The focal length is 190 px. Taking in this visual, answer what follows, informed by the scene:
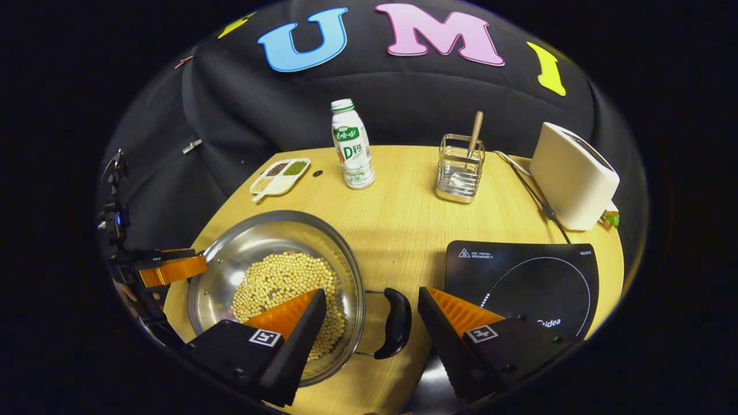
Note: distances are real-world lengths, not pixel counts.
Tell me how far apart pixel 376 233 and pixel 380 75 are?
546mm

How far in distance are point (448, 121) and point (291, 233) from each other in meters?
0.603

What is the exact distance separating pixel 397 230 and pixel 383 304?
138 millimetres

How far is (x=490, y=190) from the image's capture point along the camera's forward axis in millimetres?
330

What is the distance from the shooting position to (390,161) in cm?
46.8

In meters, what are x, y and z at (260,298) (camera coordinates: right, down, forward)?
(-0.170, 0.151, 0.221)

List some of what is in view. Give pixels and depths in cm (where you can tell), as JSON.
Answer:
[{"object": "white toaster", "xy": [570, 173]}, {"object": "steel pot", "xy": [268, 249], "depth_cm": 27.4}, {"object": "wooden table", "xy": [398, 231], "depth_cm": 30.0}, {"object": "black induction cooktop", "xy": [536, 282]}, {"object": "white bottle", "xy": [352, 144], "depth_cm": 31.4}, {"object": "wire holder", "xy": [458, 167]}]

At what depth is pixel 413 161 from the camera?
1.475 feet

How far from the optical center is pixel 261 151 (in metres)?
0.677

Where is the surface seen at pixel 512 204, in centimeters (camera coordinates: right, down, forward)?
(28.5, -1.7, 28.9)

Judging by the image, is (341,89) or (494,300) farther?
(341,89)

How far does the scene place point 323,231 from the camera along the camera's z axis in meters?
0.231

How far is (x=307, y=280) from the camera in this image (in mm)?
237

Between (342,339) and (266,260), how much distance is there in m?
0.189

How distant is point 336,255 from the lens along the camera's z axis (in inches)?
9.23

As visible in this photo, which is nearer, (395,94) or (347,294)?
(347,294)

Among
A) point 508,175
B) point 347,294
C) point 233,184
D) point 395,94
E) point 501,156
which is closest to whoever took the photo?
point 347,294

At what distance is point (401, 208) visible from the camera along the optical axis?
33.8cm
